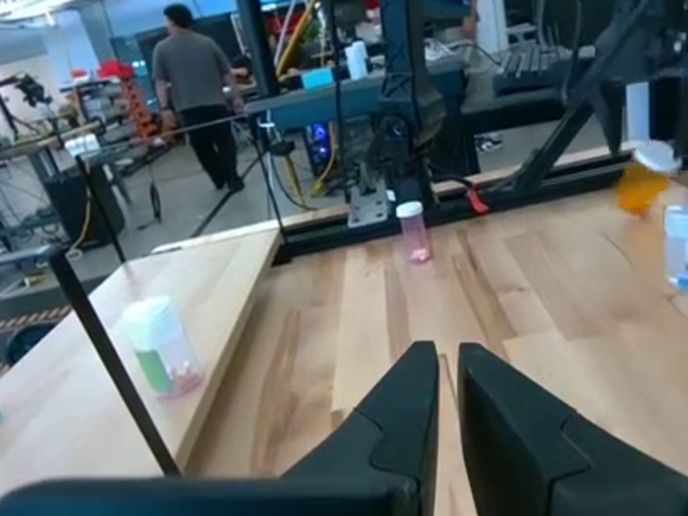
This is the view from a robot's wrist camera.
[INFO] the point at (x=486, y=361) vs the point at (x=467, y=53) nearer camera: The point at (x=486, y=361)
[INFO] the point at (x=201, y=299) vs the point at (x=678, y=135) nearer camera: The point at (x=201, y=299)
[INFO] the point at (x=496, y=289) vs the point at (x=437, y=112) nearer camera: The point at (x=496, y=289)
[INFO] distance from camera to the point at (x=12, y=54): 3.848 m
